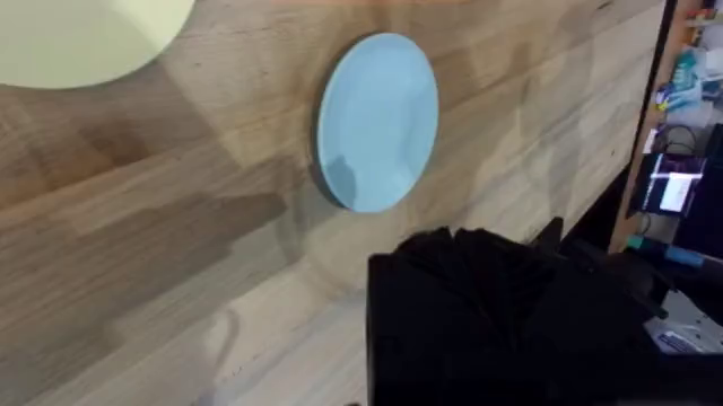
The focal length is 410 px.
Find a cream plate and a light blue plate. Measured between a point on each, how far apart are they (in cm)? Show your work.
Cream plate: at (78, 41), depth ≈ 14.3 cm
Light blue plate: at (379, 122), depth ≈ 26.9 cm
Difference across the image ≈ 11.1 cm
Depth difference = 26.9 − 14.3 = 12.6 cm
Total distance = √(difference across the image² + depth difference²) = √(11.1² + 12.6²) = 16.8 cm
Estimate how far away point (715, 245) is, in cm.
191.9
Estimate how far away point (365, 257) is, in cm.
30.5
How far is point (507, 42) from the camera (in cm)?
36.8
